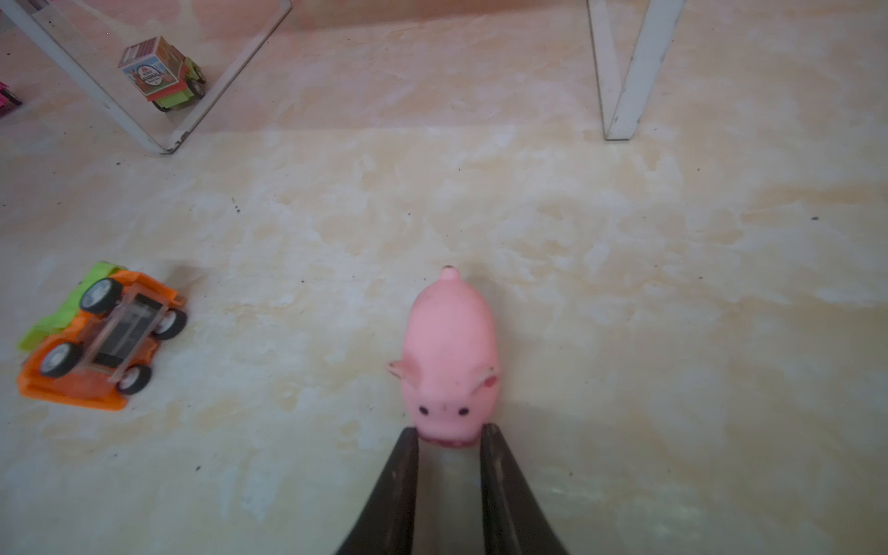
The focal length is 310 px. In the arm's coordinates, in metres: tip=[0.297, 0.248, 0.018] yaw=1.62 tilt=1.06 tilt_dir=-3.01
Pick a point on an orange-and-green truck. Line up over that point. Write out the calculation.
Orange-and-green truck: pixel (96, 336)
Going straight down, the gripper lands at: (445, 441)
Error right in the image ≈ -0.128 m
Error up in the image ≈ 0.034 m
Image right, in the arm's axes = (cos(yaw), sin(yaw)) = (cos(1.62), sin(1.62)) = (-0.049, 0.999)
Image up, in the arm's axes = (-sin(yaw), cos(yaw)) = (-0.999, -0.049)
Move = error right × image right + error up × image up = -0.128 × (-0.049, 0.999) + 0.034 × (-0.999, -0.049) = (-0.028, -0.130) m
Goal = tip + move = (0.297, 0.248) + (-0.028, -0.130) = (0.269, 0.118) m
Distance to move = √((-0.028)² + (-0.130)²) = 0.133 m
Lined up before moving (within 0.02 m)? 0.133 ≥ 0.02, so no
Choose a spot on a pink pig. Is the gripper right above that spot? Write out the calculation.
Pink pig: pixel (449, 355)
Going straight down, the gripper lands at: (445, 441)
Error right in the image ≈ 0.004 m
Error up in the image ≈ 0.019 m
Image right, in the arm's axes = (cos(yaw), sin(yaw)) = (cos(1.62), sin(1.62)) = (-0.049, 0.999)
Image up, in the arm's axes = (-sin(yaw), cos(yaw)) = (-0.999, -0.049)
Move = error right × image right + error up × image up = 0.004 × (-0.049, 0.999) + 0.019 × (-0.999, -0.049) = (-0.019, 0.003) m
Goal = tip + move = (0.297, 0.248) + (-0.019, 0.003) = (0.278, 0.251) m
Distance to move = √((-0.019)² + 0.003²) = 0.019 m
Lined up (within 0.02 m)? 0.019 < 0.02, so yes
